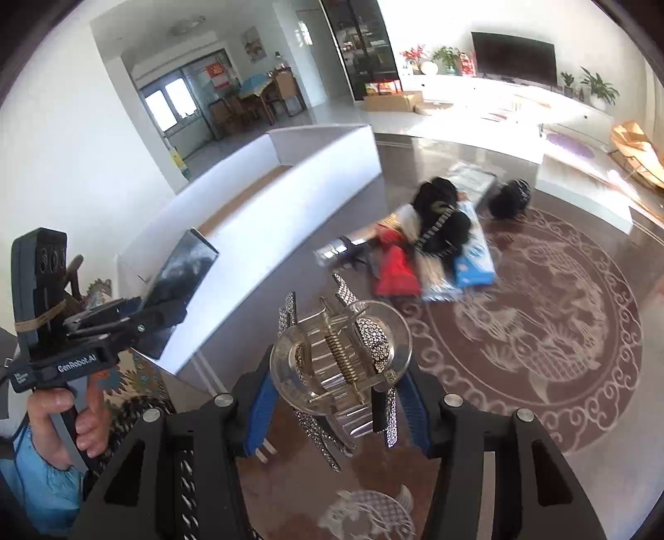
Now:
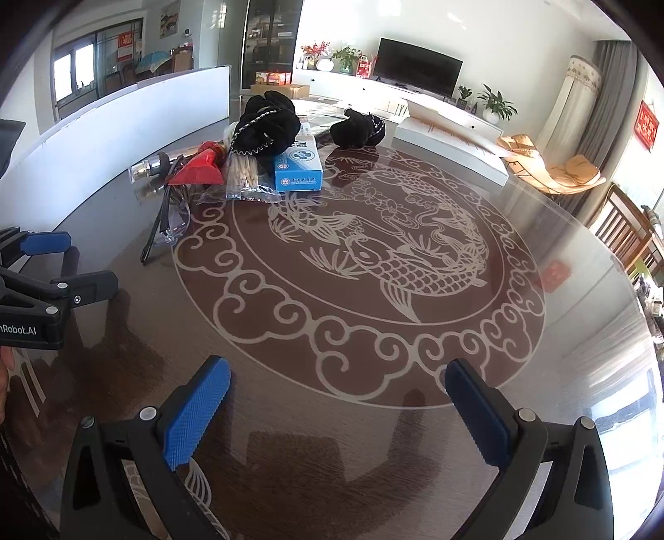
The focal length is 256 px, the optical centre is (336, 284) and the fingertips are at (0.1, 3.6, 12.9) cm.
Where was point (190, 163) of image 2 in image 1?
[389, 269]
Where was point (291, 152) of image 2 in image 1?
[466, 249]
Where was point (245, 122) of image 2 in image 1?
[427, 226]
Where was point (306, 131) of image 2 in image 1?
[472, 217]
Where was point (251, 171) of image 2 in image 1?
[439, 273]
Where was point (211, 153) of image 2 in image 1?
[402, 254]
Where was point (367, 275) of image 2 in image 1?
[522, 367]
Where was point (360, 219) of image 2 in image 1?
[520, 313]
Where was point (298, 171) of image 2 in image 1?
[476, 273]
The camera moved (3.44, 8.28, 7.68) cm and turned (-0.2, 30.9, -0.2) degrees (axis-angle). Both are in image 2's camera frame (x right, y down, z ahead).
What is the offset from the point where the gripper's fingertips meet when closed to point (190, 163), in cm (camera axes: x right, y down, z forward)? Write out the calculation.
Match in image 1: (389, 269)
Lens distortion: too large to triangulate
Estimated depth ≈ 16.3 cm
Right of the camera ≈ -11.6 cm
Down from the camera ≈ -9.6 cm
From the fingertips = (right, down, depth) − fingertips = (-11.6, -9.6, 16.3) − (0.1, 3.6, 12.9) = (-11.7, -13.2, 3.4) cm
Is that point where the fingertips would close? no
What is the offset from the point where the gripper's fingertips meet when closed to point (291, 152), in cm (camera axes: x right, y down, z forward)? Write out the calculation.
Match in image 1: (466, 249)
Lens distortion: too large to triangulate
Estimated depth ≈ 21.6 cm
Right of the camera ≈ -4.2 cm
Down from the camera ≈ -12.5 cm
From the fingertips = (right, down, depth) − fingertips = (-4.2, -12.5, 21.6) − (0.1, 3.6, 12.9) = (-4.3, -16.1, 8.7) cm
Is that point where the fingertips would close? no
